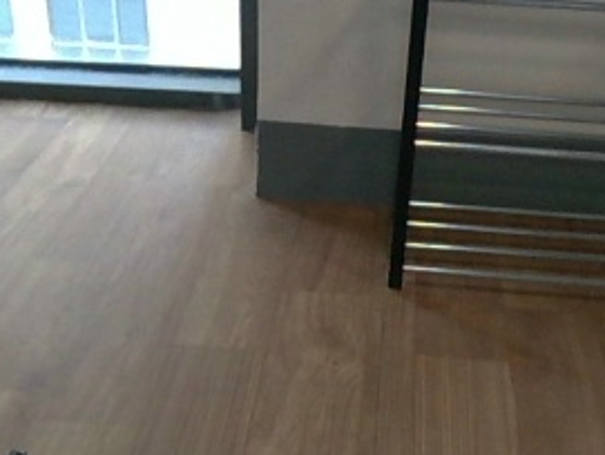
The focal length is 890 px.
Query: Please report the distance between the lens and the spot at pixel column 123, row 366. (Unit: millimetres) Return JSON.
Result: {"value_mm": 948}
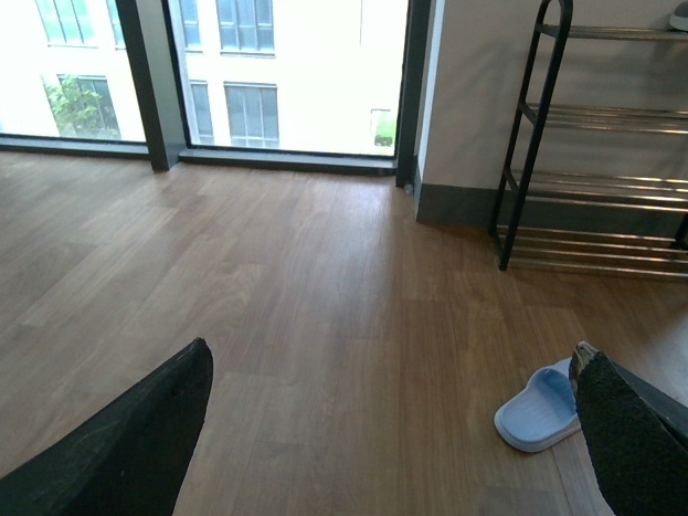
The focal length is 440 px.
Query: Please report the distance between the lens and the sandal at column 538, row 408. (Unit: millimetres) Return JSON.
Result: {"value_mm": 667}
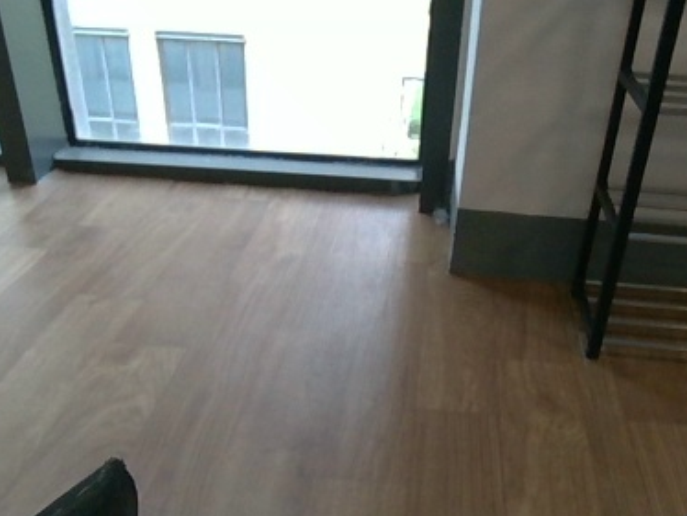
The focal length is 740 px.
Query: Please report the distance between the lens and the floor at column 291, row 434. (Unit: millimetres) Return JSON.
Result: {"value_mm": 872}
